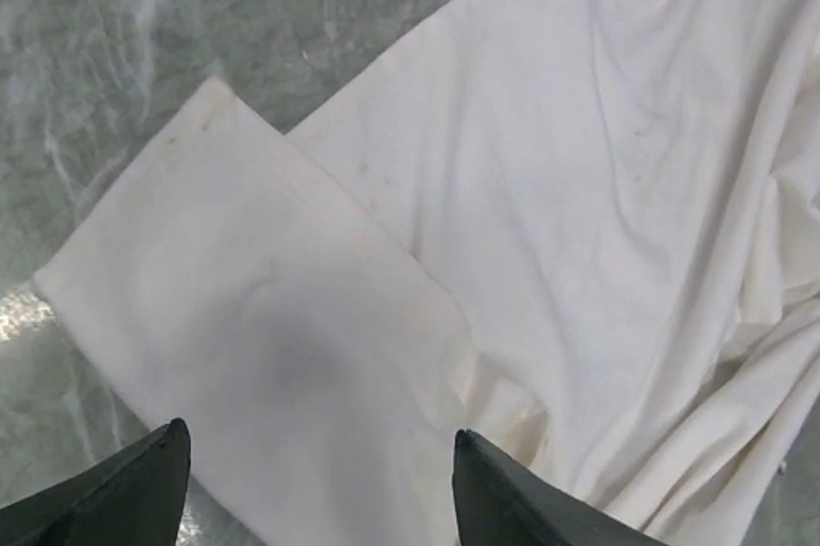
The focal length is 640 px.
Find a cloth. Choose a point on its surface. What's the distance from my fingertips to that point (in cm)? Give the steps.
Where the fingertips would meet: pixel (319, 441), depth ≈ 14.9 cm
Cloth: pixel (569, 227), depth ≈ 31.1 cm
Ahead = object depth − fingertip depth = 31.1 − 14.9 = 16.2 cm
Right of the fingertips ≈ 11.6 cm
Down from the fingertips ≈ -8.5 cm
Distance = √(ahead² + right² + down²) = √(16.2² + 11.6² + (-8.5)²) = 21.7 cm
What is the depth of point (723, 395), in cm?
32.8
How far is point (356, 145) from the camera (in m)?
0.274
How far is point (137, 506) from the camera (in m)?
0.114
